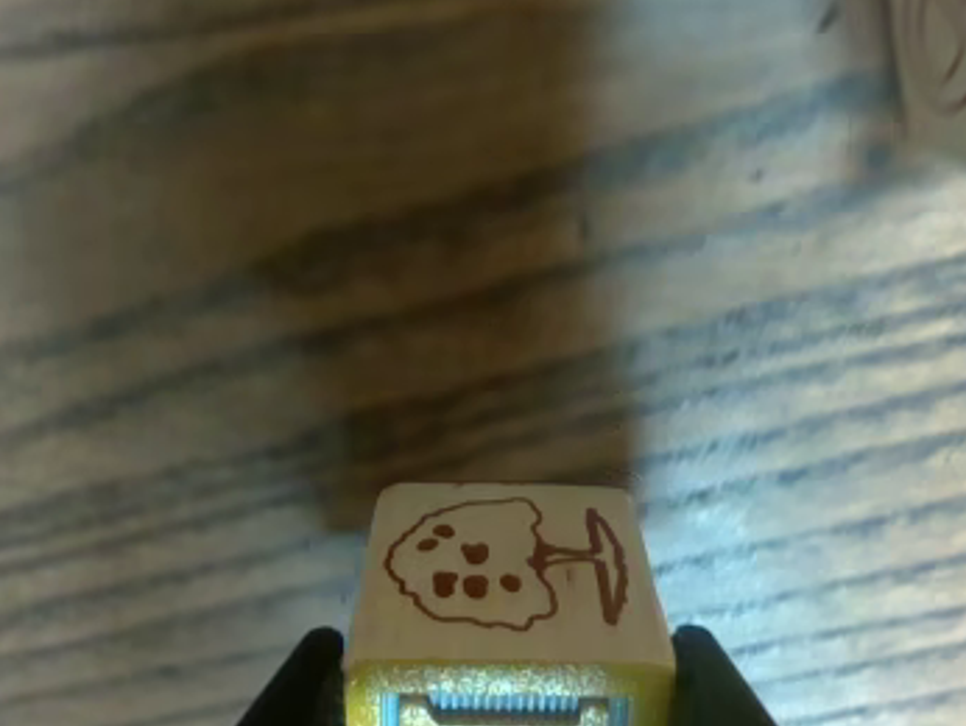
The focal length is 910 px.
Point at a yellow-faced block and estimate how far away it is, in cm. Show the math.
Position in the image: (509, 654)
Edge pixels: (347, 671), (671, 671)
Size in the image = 671 - 347 = 324 px
Physical size ≈ 2.9 cm
Depth = focal length · physical size / size in the image = 910 · 2.9 / 324 = 8.1 cm
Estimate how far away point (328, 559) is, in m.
0.111
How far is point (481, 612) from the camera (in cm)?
8.5
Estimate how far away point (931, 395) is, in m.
0.102
